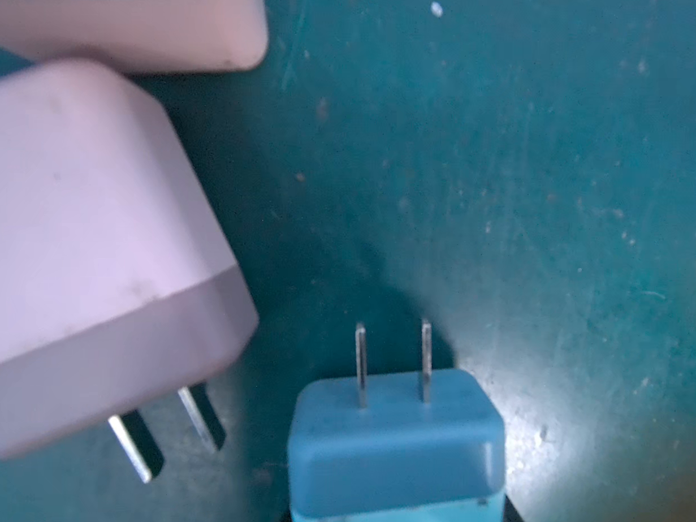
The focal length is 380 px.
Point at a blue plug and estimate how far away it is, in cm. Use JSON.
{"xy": [396, 441], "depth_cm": 6.7}
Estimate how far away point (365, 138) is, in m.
0.08
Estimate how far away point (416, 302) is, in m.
0.09
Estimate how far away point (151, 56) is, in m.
0.06
